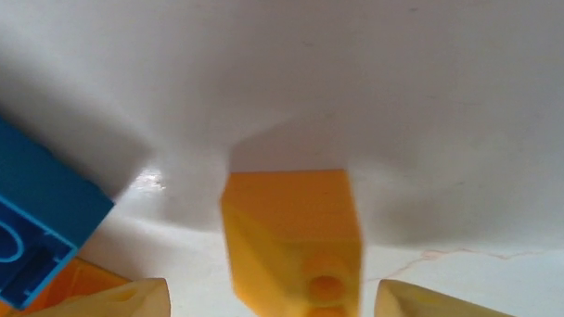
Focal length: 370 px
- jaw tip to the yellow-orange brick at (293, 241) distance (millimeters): 27
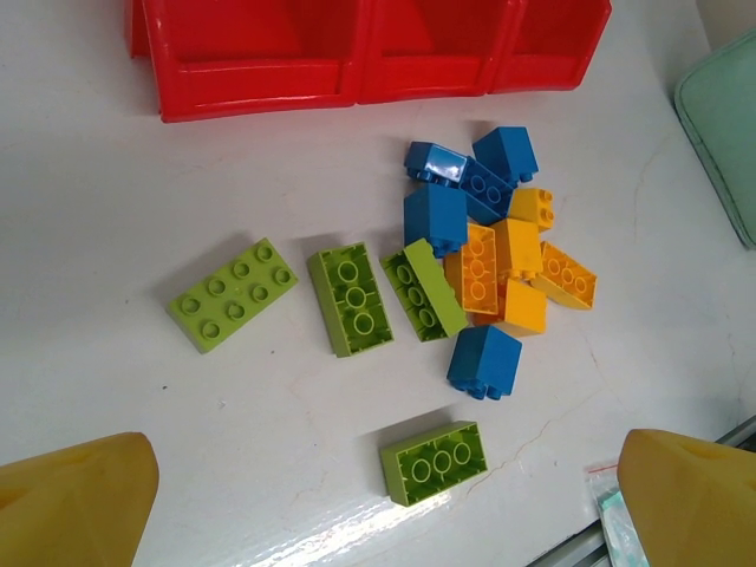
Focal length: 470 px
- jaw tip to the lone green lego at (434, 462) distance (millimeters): 201
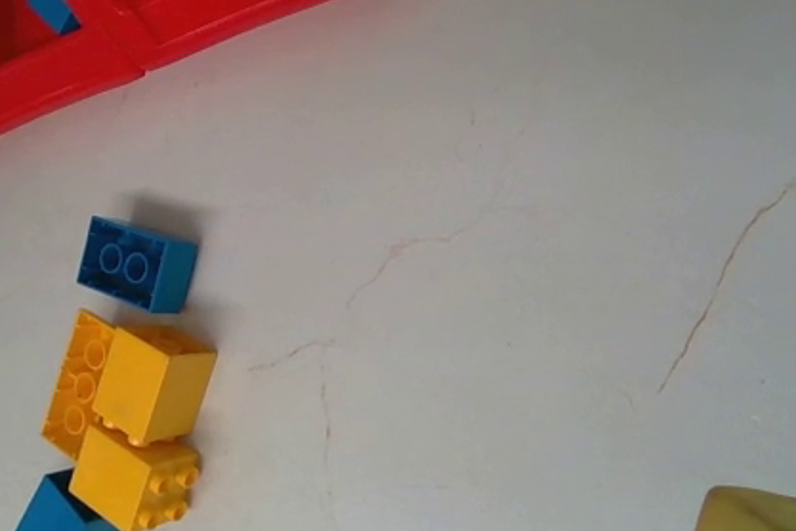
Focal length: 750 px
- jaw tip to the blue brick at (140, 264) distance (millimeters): 247
